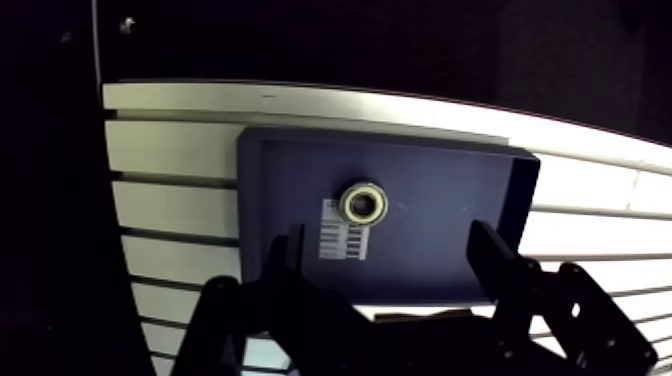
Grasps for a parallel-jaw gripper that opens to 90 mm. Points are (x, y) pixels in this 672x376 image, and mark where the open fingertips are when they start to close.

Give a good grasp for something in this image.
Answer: [[324, 209], [400, 191]]

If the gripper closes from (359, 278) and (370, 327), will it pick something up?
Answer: No

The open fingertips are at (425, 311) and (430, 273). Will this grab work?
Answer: Yes

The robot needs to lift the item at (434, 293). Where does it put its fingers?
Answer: [[422, 266], [426, 317]]

